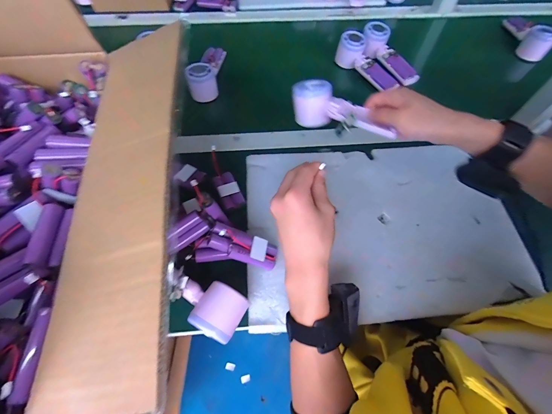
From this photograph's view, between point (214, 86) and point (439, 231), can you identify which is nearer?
point (439, 231)

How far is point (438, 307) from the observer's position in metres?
0.357

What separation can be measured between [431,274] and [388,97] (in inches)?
9.84

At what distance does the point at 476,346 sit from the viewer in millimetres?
267

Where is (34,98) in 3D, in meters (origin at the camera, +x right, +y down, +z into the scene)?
(-0.322, -0.144, 0.364)

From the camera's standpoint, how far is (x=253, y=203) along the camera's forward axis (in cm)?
43.3

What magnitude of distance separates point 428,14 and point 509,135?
0.621 metres

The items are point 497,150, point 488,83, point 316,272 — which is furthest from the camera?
point 488,83

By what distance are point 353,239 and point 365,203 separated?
69 mm

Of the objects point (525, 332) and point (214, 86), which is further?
point (214, 86)

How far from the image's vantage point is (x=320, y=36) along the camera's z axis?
30.47 inches

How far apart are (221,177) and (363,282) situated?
10.65 inches

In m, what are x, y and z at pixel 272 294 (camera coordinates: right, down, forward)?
(-0.005, 0.118, 0.369)

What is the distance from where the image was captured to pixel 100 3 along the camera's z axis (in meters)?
0.688

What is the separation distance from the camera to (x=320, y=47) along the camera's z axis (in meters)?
0.808

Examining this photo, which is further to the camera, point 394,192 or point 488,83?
point 488,83

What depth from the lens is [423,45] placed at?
76.3 centimetres

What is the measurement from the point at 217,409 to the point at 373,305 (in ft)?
2.986

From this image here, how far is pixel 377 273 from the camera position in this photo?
0.384 metres

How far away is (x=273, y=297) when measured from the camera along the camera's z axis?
367 millimetres

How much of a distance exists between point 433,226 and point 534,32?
58.6 centimetres

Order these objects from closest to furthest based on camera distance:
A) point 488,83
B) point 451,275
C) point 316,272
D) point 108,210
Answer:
1. point 108,210
2. point 316,272
3. point 451,275
4. point 488,83

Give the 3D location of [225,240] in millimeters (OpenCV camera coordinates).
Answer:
(-67, 44, 364)
